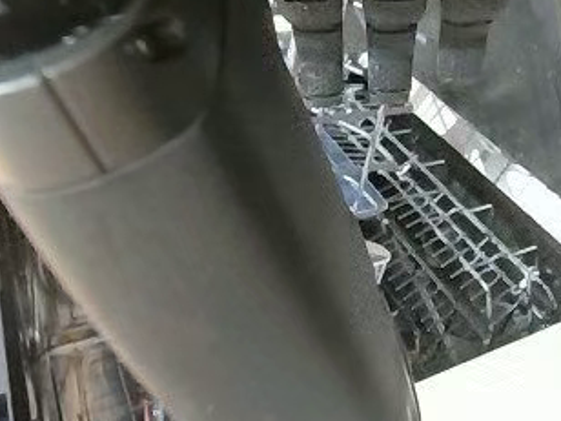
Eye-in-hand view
The spot at (306, 113) lies at roughly 7.3 cm from the camera.
Looking at the spot at (503, 418) and the spot at (204, 256), the one further back is the spot at (503, 418).
Looking through the camera, the spot at (458, 305) is about 55.4 cm away.
The real-world distance between the spot at (503, 418) and the spot at (306, 113) is approximately 41.1 cm.
Looking through the camera, the spot at (337, 10) is about 14.6 cm away.
The spot at (527, 390) sits 42.4 cm from the camera.
